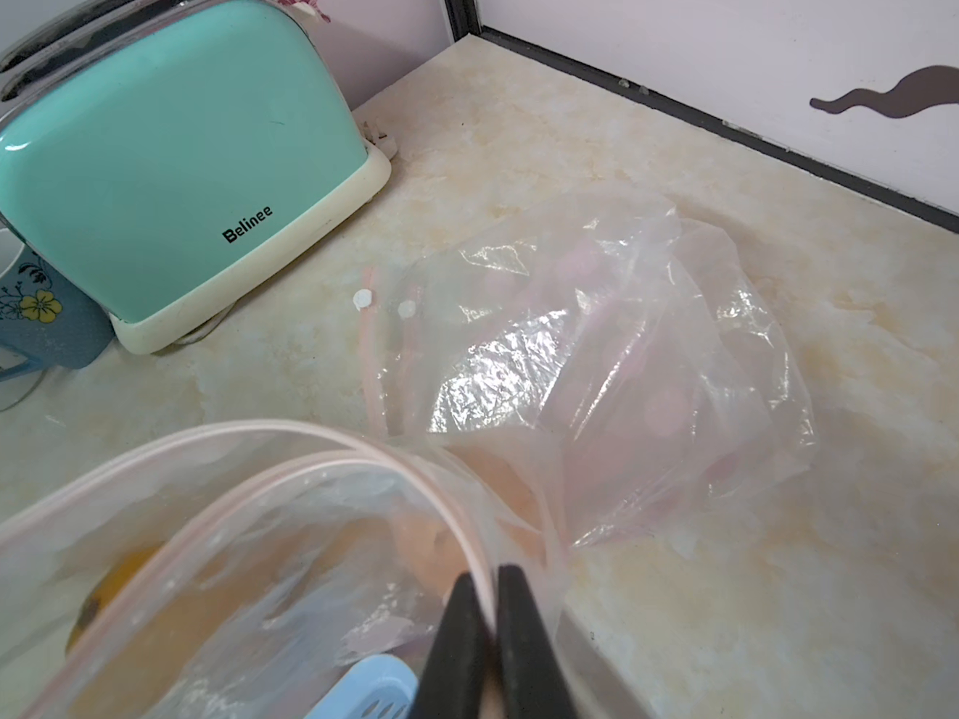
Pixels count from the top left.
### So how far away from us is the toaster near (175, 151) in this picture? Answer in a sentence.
In camera coordinates, the toaster near (175, 151) has a depth of 14 in.

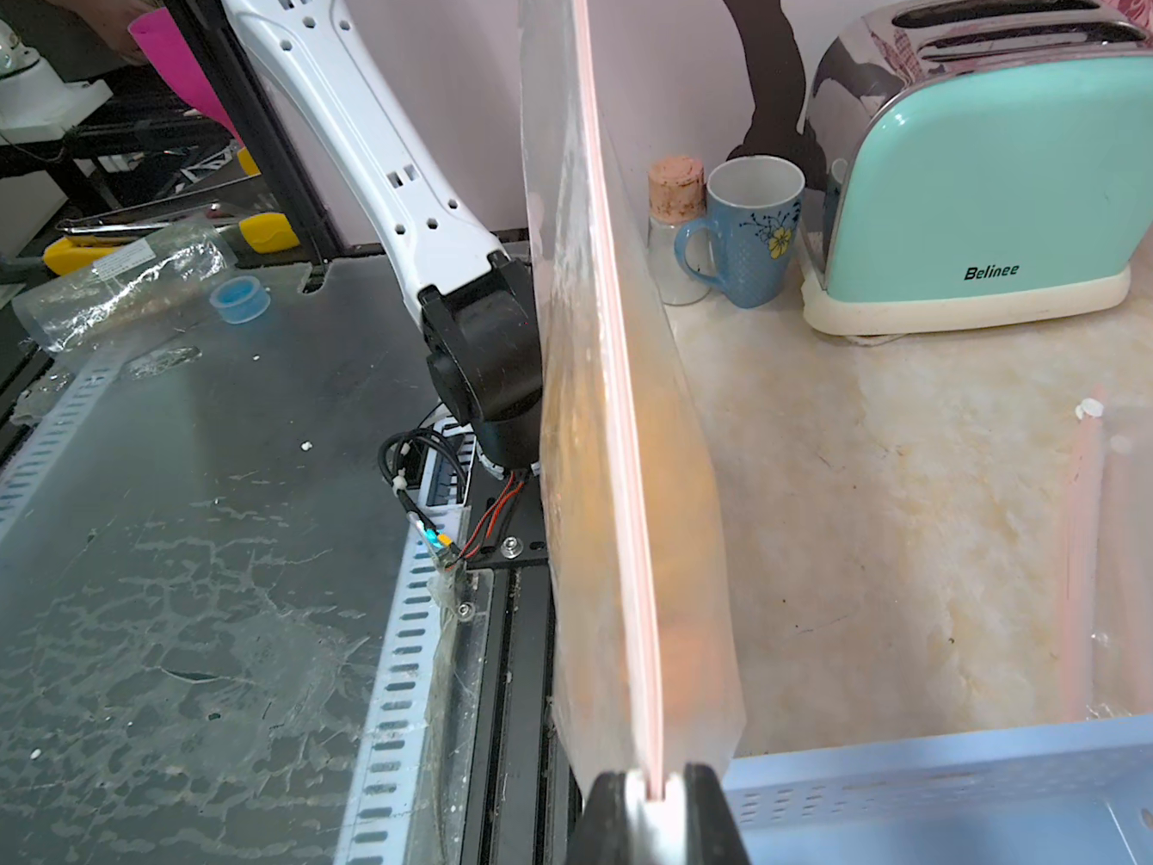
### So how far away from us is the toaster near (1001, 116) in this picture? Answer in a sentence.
In camera coordinates, the toaster near (1001, 116) has a depth of 15 in.

